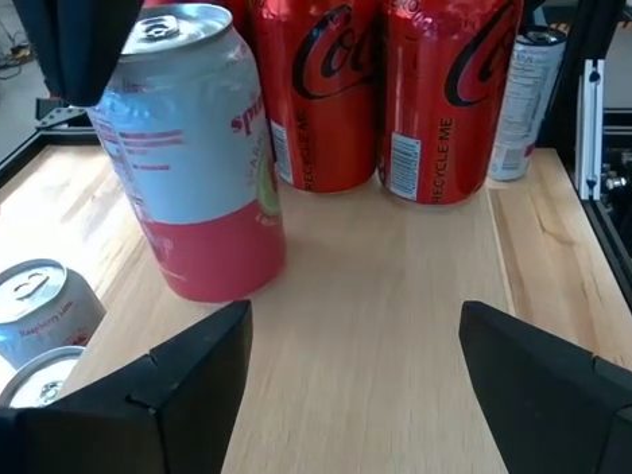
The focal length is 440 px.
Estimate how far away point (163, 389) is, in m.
0.062
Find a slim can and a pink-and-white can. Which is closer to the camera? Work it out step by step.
Slim can: pixel (523, 100), depth ≈ 44.3 cm
Pink-and-white can: pixel (205, 175), depth ≈ 16.9 cm
Compare the depths: 16.9 < 44.3
Answer: pink-and-white can
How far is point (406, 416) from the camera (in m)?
0.171
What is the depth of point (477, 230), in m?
0.244
